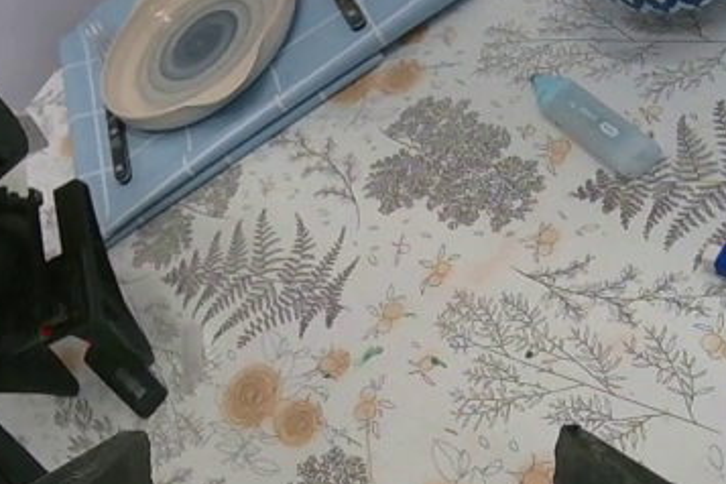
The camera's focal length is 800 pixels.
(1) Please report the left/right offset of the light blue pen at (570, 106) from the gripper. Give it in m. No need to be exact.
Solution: Approximately 0.12 m to the right.
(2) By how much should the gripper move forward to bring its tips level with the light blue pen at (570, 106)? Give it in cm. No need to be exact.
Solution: 30 cm or so.
